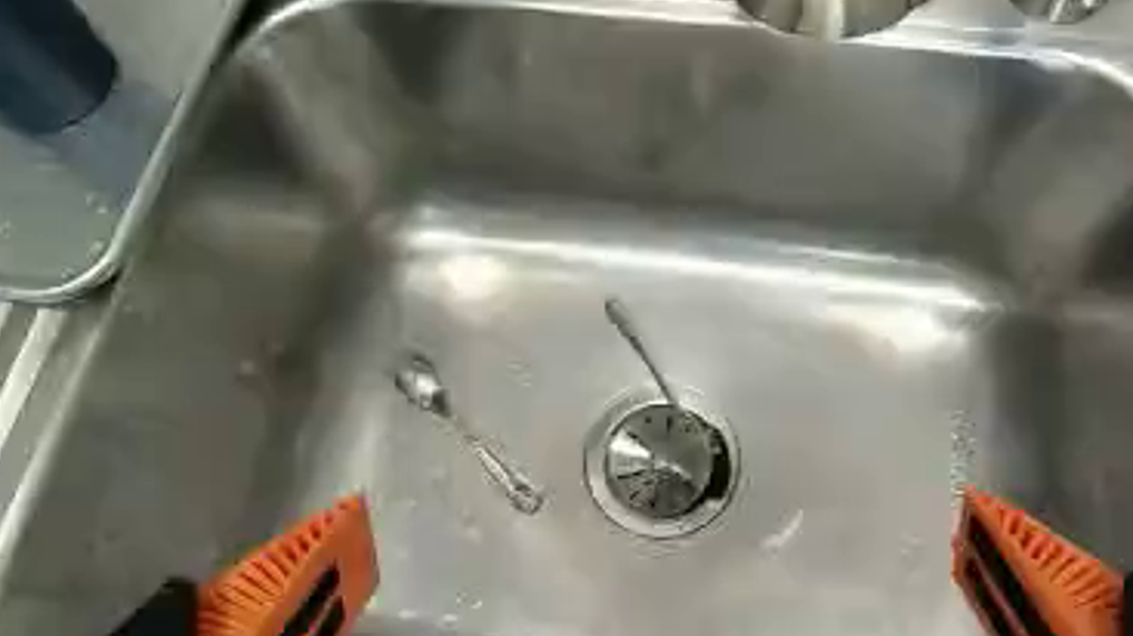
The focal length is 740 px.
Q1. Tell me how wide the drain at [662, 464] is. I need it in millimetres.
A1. 112 millimetres

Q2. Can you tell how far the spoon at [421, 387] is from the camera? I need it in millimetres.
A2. 552 millimetres

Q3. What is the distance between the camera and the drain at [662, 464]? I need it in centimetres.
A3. 54.8 centimetres

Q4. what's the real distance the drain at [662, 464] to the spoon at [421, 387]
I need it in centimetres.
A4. 18.9 centimetres

